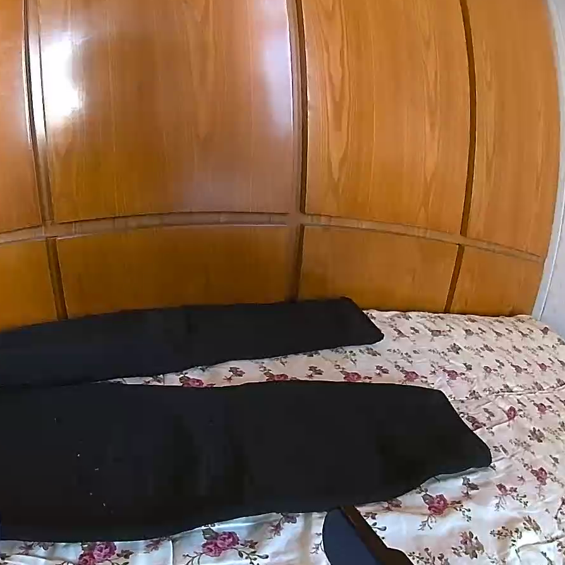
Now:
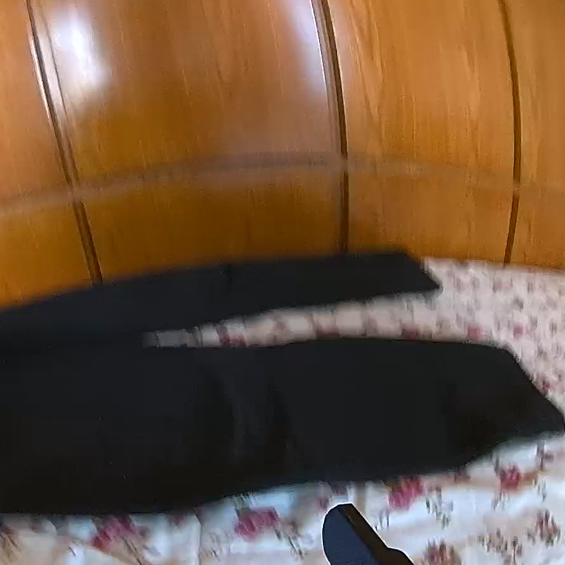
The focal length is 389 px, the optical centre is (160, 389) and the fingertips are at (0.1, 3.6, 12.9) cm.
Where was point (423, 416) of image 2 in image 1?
[360, 453]
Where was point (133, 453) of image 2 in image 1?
[109, 486]
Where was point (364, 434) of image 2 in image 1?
[310, 470]
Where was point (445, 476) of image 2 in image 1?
[378, 505]
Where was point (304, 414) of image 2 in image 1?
[258, 452]
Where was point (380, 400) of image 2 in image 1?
[323, 439]
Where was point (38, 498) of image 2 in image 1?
[26, 522]
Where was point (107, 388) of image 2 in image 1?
[81, 424]
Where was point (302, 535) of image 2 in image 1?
[259, 552]
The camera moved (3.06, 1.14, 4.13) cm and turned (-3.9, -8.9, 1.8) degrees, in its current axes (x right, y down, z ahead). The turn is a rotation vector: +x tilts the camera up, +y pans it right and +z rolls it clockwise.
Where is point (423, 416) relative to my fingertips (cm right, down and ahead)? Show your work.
Match in image 1: (360, 453)
Lens distortion: too large to triangulate
Depth by eye ~ 25.4 cm
Right of the camera ~ 20.7 cm
Down from the camera ~ 2.1 cm
From the fingertips = (right, down, depth) - fingertips = (20.7, 2.1, 25.4) - (0.1, 3.6, 12.9) = (20.6, -1.5, 12.5) cm
Would closing now pinch that exact spot? no
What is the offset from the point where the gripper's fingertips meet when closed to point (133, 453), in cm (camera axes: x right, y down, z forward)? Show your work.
Match in image 1: (109, 486)
Lens distortion: small
Without the rotation = (109, 486) rotated by (3.9, 8.9, -1.8) degrees = (173, 458)
Disparity in x = 173 - 133 = 40 px
Pixels from centre = 173 - 160 = 13 px
Depth = (focal length * move right - pixels from centre * move ahead) / disparity = (389 * 3.06 - 13 * 4.13) / 40 = (1190.34 - 53.69) / 40 = 1136.65 / 40 = 28.4 cm
Right of the camera = (x - centre x) * depth / focal length = (133 - 160) * 28.4 / 389 = -2.0 cm
Down from the camera = (y - centre y) * depth / focal length = (453 - 389) * 28.4 / 389 = 4.7 cm
From the fingertips = (right, down, depth) - fingertips = (-2.0, 4.7, 28.4) - (0.1, 3.6, 12.9) = (-2.1, 1.1, 15.5) cm
Would closing now pinch that exact spot? no
